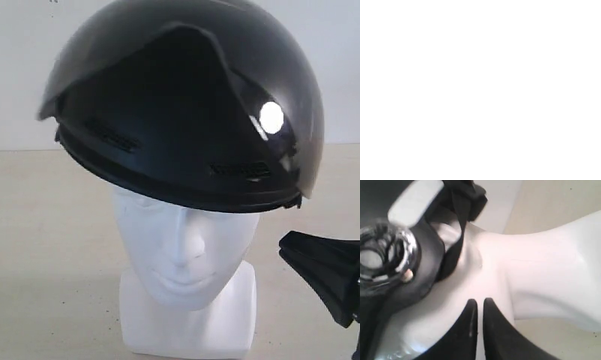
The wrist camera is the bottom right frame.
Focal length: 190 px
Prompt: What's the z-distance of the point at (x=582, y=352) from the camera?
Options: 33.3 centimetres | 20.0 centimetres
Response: 33.3 centimetres

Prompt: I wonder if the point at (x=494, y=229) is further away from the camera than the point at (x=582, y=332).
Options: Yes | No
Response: Yes

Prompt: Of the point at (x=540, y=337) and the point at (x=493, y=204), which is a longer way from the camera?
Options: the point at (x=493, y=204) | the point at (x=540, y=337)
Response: the point at (x=493, y=204)

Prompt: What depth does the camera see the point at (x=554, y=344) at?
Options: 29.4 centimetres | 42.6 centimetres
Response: 42.6 centimetres

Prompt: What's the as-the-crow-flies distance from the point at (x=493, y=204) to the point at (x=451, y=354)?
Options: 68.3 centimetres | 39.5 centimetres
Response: 68.3 centimetres

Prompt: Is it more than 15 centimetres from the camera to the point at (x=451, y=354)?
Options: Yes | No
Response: No

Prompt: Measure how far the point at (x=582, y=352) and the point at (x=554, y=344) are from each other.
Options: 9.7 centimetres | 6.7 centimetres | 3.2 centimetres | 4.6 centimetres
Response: 9.7 centimetres

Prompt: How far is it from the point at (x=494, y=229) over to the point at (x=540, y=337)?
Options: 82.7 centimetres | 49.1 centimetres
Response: 49.1 centimetres

